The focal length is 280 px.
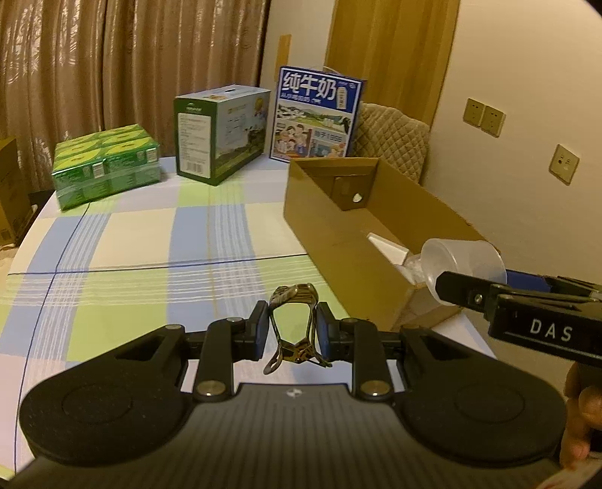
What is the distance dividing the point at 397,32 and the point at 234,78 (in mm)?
1003

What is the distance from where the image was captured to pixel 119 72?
1.049 meters

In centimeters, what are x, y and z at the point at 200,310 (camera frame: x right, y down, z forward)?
(-12.9, 9.7, 36.4)

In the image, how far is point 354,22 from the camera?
0.636m

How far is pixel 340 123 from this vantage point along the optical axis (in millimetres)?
682

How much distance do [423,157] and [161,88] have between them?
134.6 cm

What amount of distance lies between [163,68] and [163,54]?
8.2 cm

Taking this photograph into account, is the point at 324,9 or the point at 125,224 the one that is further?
the point at 324,9

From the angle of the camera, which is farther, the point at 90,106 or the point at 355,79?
the point at 90,106

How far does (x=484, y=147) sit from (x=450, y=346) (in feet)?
3.170

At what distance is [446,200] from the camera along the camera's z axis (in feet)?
3.153

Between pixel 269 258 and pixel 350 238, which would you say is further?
pixel 269 258

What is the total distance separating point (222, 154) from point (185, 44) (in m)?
1.045

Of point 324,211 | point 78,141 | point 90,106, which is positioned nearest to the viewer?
point 324,211

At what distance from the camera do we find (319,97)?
0.660m

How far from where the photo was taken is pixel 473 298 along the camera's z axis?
0.439 ft

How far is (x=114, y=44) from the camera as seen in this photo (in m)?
0.921

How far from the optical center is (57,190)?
1.428 feet

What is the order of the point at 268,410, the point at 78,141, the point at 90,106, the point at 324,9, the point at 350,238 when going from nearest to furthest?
the point at 268,410
the point at 350,238
the point at 78,141
the point at 324,9
the point at 90,106

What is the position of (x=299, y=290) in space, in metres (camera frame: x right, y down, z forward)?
(0.002, 0.025, 0.140)

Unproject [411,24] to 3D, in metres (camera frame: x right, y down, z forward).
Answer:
(0.390, -0.717, 0.670)

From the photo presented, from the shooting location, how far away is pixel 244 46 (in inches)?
49.87

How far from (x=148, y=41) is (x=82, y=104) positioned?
0.497 metres
